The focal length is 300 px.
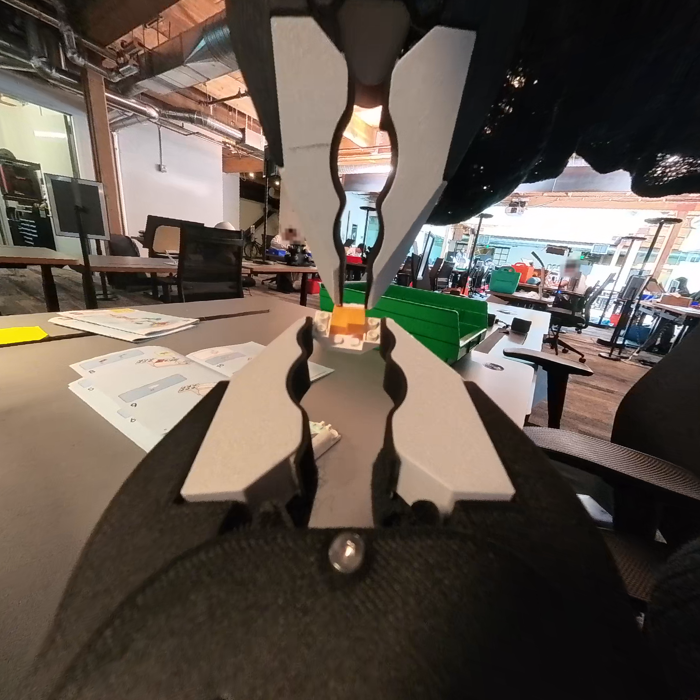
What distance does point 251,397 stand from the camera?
8.7 centimetres

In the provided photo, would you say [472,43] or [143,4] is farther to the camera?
[143,4]

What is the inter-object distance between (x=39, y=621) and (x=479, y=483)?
199mm

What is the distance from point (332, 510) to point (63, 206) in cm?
226.1

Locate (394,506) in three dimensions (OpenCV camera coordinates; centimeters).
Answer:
(3.1, 10.9, 20.4)

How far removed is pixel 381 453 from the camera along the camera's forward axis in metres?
0.265

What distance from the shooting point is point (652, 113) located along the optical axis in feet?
0.622

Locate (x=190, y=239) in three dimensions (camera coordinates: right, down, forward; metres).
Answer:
(-1.035, -0.710, 1.921)

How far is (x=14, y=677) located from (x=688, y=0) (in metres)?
0.413

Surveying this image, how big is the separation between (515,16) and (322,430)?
0.259 m

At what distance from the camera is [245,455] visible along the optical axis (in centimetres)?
7.0

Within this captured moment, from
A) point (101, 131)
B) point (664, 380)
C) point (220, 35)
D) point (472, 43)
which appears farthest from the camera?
point (101, 131)

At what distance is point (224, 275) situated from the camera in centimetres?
222.6

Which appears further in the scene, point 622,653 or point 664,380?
point 664,380

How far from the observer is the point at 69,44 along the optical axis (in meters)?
3.197

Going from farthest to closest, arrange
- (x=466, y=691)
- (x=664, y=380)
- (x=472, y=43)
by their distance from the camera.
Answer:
(x=664, y=380), (x=472, y=43), (x=466, y=691)

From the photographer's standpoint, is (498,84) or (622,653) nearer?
(622,653)

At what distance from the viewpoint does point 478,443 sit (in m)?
0.074

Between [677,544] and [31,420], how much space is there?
36.25 inches

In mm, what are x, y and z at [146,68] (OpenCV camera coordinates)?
(-2408, -3323, 3518)

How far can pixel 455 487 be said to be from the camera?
0.064m

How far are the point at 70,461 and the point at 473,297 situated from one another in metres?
4.392

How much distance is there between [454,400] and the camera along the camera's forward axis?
0.087m
